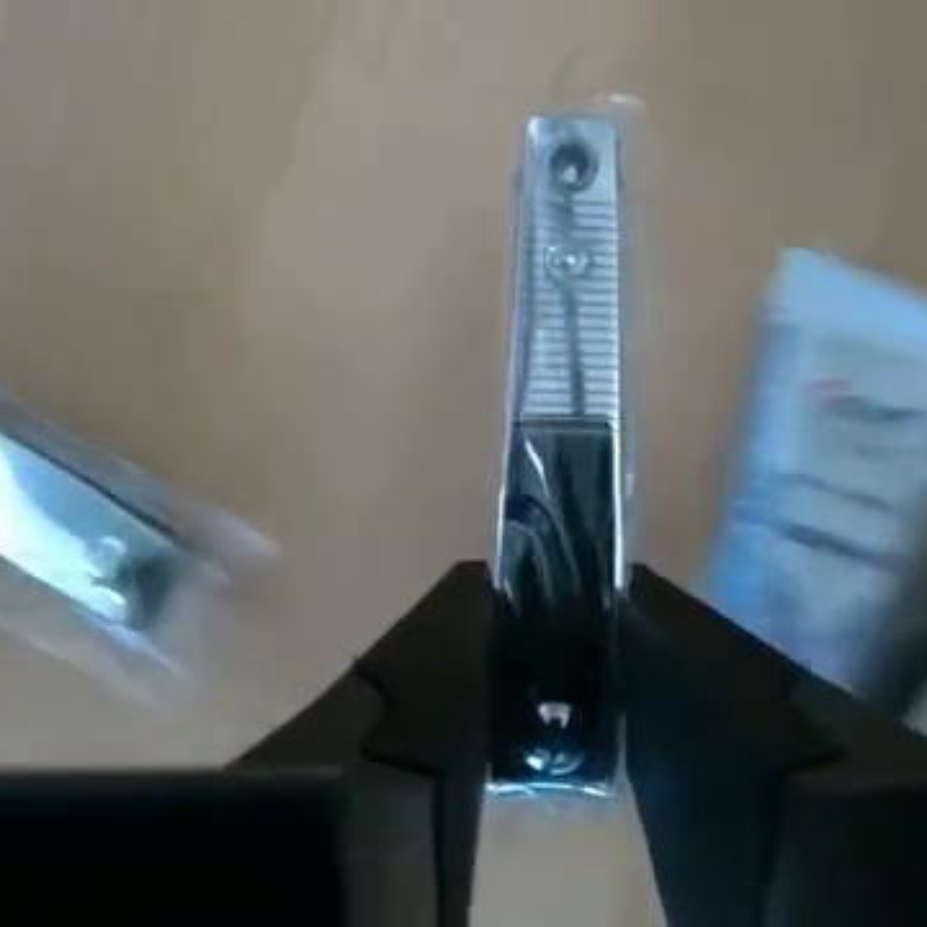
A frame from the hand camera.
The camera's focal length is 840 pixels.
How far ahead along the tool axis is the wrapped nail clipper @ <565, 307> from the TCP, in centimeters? 0.9 cm
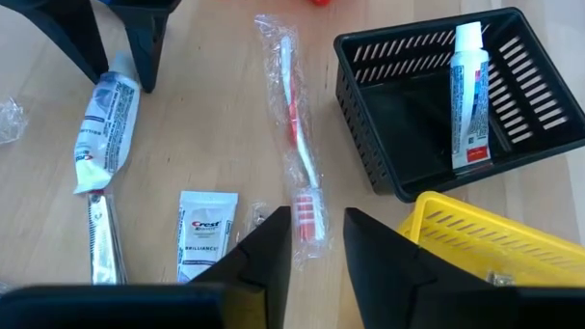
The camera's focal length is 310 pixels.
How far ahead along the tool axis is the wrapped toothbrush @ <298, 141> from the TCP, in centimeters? 12.3 cm
